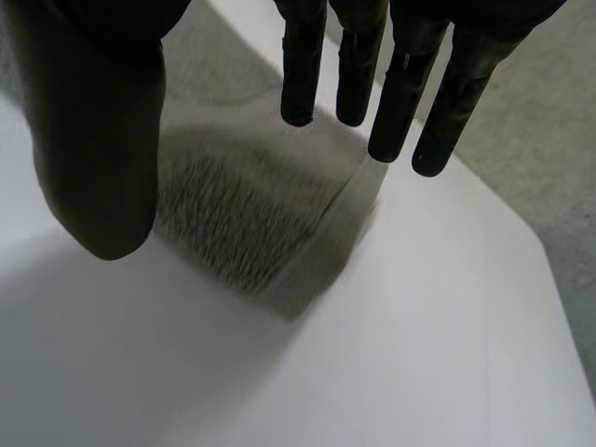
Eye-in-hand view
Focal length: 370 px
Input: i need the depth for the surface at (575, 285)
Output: 59.8 centimeters
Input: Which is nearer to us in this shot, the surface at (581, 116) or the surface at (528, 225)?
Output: the surface at (581, 116)
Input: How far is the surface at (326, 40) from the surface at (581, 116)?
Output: 38.9 centimeters
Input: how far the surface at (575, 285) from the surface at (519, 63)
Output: 36.9 centimeters
